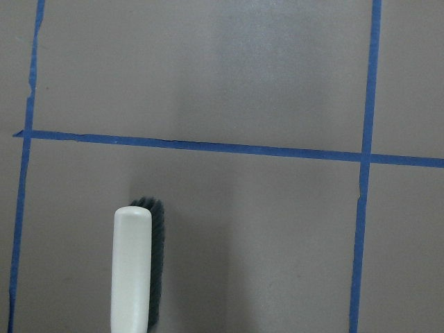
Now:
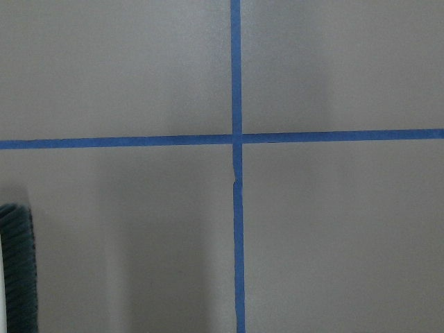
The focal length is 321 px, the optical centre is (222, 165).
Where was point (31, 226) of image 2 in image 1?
[163, 219]
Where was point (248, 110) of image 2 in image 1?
[379, 132]
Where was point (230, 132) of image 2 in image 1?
[360, 151]
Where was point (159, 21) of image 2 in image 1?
[301, 42]
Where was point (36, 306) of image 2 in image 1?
[160, 294]
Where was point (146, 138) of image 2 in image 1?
[279, 149]
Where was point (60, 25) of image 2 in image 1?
[208, 37]
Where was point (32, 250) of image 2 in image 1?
[162, 241]
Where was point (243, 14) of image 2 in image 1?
[382, 43]
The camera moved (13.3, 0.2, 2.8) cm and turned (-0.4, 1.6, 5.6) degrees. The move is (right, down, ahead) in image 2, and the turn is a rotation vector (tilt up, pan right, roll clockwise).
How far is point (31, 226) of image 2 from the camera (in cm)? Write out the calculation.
Match in image 1: (163, 219)
Lens distortion: small
Without the rotation = (163, 219) rotated by (0.4, -1.6, -5.6) degrees = (159, 223)
Shift in x = 159 - 31 = 128 px
Pixels from centre = 159 - 222 = -63 px
Depth = (focal length * move right - pixels from centre * move ahead) / shift = (321 * 13.3 - (-63) * 2.8) / 128 = (4269.3 - (-176.4)) / 128 = 4445.7 / 128 = 34.7 cm
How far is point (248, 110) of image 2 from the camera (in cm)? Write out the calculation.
Match in image 1: (379, 132)
Lens distortion: small
Without the rotation = (379, 132) rotated by (0.4, -1.6, -5.6) degrees = (364, 116)
Shift in x = 364 - 248 = 116 px
Pixels from centre = 364 - 222 = 142 px
Depth = (focal length * move right - pixels from centre * move ahead) / shift = (321 * 13.3 - 142 * 2.8) / 116 = (4269.3 - 397.6) / 116 = 3871.7 / 116 = 33.4 cm
